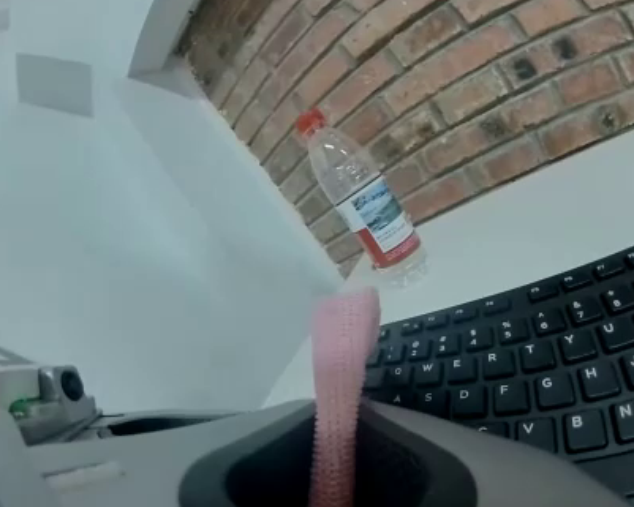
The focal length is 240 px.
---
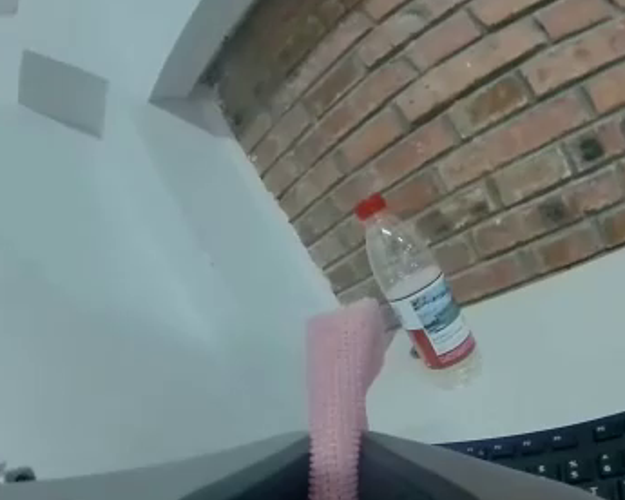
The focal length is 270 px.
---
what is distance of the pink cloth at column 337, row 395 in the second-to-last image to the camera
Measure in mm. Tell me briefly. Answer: Depth: 78 mm.
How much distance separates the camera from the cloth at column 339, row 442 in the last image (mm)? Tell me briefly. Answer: Approximately 72 mm.
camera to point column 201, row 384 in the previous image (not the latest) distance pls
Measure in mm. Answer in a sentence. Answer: It's 348 mm away.
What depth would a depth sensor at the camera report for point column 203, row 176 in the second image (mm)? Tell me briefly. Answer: Approximately 527 mm.
